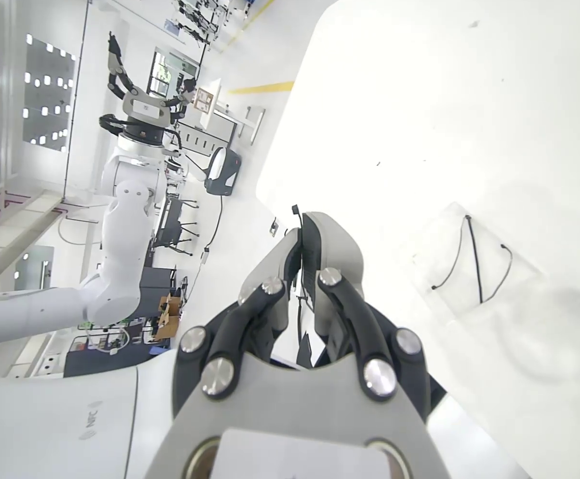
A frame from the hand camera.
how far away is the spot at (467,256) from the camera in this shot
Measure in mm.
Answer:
229 mm
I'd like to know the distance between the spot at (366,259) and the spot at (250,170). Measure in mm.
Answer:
2625 mm
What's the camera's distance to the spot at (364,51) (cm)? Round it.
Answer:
41 cm
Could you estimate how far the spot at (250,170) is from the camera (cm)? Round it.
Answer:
272 cm
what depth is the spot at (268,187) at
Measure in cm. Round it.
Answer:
68 cm
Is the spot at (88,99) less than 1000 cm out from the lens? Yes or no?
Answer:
yes
